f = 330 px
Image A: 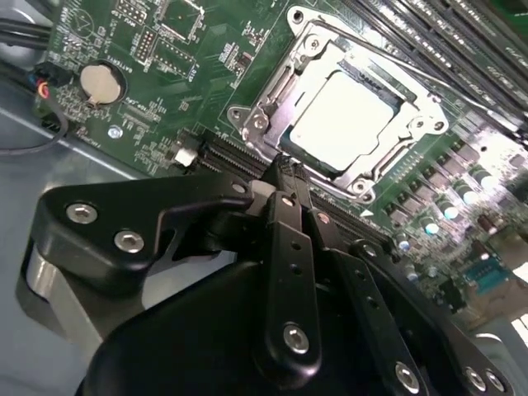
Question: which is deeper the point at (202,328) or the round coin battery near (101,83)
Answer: The farther one is the round coin battery near (101,83).

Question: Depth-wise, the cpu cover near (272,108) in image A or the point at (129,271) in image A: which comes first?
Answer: The point at (129,271) in image A is closer to the camera.

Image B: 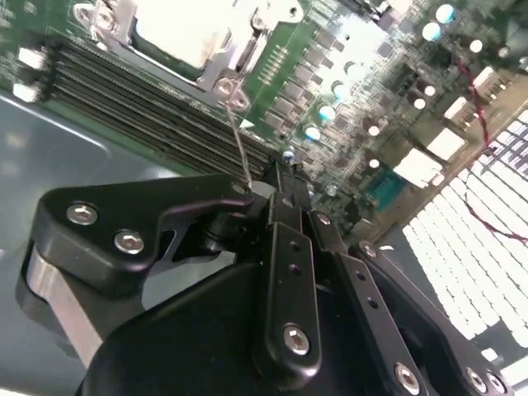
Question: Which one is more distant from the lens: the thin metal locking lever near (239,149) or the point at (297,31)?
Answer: I'd go with the thin metal locking lever near (239,149).

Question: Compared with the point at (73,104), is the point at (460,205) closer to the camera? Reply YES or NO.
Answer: YES

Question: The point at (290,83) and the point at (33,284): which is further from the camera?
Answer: The point at (290,83) sits farther back.

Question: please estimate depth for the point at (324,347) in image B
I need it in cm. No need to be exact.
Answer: Estimated at 7 centimetres.

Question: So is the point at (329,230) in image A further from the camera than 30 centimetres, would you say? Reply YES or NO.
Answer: NO

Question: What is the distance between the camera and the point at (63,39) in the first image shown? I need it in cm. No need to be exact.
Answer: About 16 centimetres from the camera.

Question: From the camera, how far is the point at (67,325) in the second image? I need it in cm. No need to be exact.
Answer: Looks like 7 centimetres.

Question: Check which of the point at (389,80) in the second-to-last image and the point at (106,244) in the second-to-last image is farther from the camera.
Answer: It would be the point at (389,80) in the second-to-last image.

